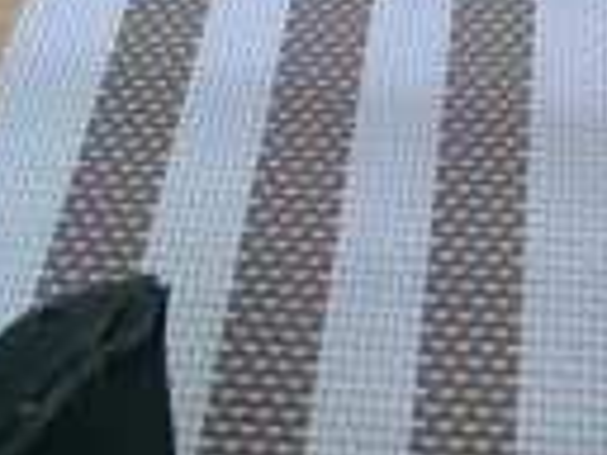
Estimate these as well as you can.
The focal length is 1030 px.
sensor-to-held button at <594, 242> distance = Held button not visible
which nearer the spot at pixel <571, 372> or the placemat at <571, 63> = The spot at pixel <571, 372>
